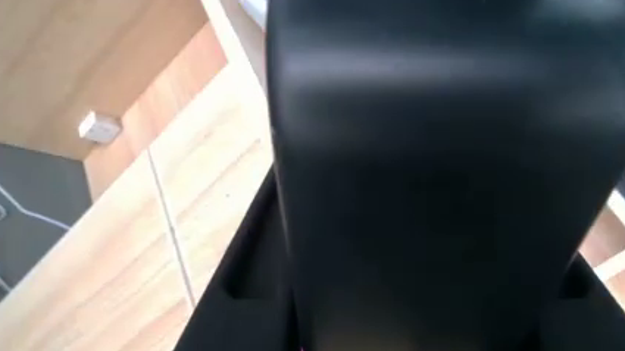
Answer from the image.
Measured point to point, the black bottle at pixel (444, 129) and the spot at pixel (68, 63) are 142.1 cm apart.
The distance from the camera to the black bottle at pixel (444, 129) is 4.4 cm.
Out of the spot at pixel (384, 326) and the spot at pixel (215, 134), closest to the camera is the spot at pixel (384, 326).
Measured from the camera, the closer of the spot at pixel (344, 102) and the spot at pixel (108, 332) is the spot at pixel (344, 102).
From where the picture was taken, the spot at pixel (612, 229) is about 57.3 cm away.
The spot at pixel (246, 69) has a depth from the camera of 37.8 cm.
